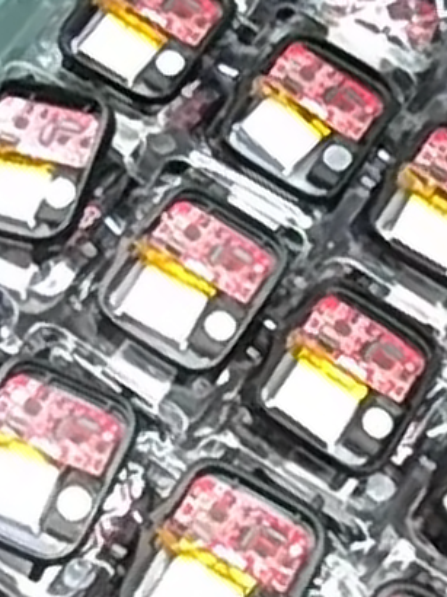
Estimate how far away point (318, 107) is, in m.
0.291
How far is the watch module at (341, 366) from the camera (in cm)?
26.7
